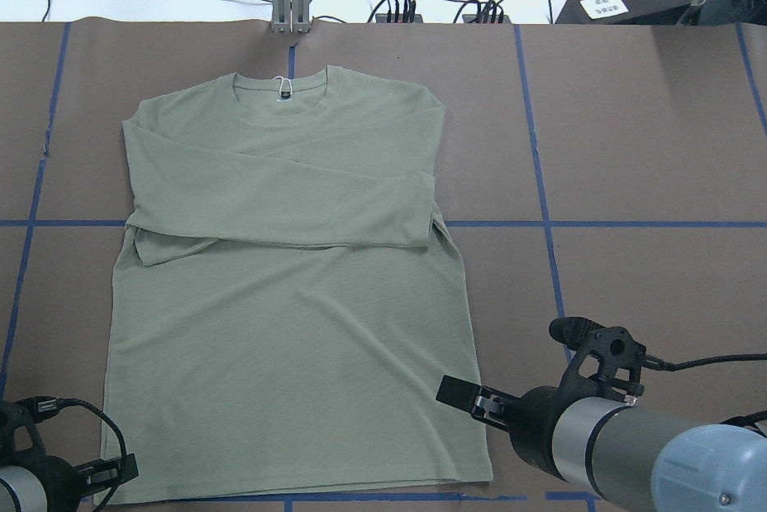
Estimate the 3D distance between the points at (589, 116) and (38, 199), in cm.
91.5
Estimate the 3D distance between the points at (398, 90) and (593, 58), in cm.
35.9
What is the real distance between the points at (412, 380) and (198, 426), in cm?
30.2
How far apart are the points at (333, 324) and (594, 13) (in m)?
0.807
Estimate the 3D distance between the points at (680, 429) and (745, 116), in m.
0.880
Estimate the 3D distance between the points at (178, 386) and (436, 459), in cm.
36.2
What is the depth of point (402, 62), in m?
1.018
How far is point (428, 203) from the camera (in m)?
0.892
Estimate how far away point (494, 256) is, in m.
0.887
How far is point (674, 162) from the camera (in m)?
0.945
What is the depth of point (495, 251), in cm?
88.9
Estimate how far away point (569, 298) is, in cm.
85.9
